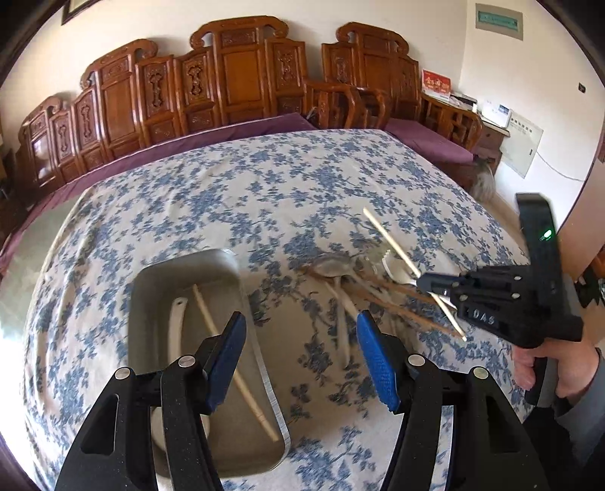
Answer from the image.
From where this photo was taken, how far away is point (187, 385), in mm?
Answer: Point (187, 385) has a depth from the camera of 64 millimeters.
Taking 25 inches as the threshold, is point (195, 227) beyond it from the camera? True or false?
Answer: false
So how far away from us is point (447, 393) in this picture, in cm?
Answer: From the viewpoint of this photo, point (447, 393) is 6.1 centimeters away.
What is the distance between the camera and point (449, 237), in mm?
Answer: Point (449, 237) is at a depth of 330 millimeters.
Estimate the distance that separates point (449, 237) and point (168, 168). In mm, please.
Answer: Taking depth into account, point (449, 237) and point (168, 168) are 621 millimeters apart.
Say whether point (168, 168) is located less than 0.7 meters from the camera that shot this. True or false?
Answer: true
